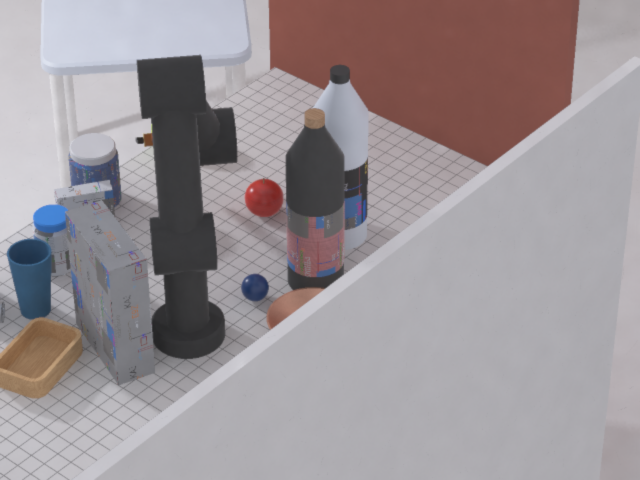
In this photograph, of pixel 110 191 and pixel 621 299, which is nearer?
pixel 110 191

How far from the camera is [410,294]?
9.219 feet

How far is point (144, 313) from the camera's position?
292.4cm

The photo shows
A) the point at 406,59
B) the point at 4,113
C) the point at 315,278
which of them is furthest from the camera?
the point at 4,113

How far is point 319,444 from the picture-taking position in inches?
109.45

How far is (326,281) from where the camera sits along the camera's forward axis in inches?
122.87

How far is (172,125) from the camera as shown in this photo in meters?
2.868

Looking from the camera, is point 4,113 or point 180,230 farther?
point 4,113

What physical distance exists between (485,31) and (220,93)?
1764 mm

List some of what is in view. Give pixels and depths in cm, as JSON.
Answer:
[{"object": "tray", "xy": [39, 357], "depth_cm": 302.4}, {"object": "jar", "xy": [53, 235], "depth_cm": 312.5}]

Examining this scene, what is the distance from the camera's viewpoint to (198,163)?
9.550ft

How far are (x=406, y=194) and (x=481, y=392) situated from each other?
1.309 ft

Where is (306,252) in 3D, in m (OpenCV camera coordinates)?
(-0.020, 0.019, 3.085)

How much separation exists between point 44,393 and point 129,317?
17.5 cm

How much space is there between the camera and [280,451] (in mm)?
2704

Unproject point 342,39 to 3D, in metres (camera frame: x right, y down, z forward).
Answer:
(0.039, -0.343, 3.493)

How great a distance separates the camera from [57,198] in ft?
10.540

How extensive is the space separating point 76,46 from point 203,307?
139.7cm
